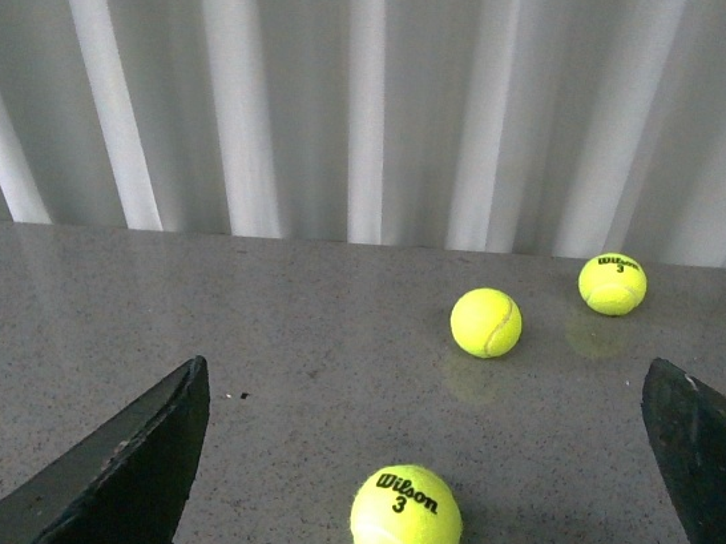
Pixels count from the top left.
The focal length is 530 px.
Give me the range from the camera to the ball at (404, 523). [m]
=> Roughly 0.304 m.
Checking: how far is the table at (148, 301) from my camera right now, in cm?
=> It's about 57.5 cm away.
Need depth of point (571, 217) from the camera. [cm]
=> Roughly 66.7 cm from the viewpoint.
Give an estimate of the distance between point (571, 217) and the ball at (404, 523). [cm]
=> It's about 48.5 cm.
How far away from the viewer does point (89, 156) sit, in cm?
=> Looks like 69.7 cm.
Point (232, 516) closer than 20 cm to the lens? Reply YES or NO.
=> NO
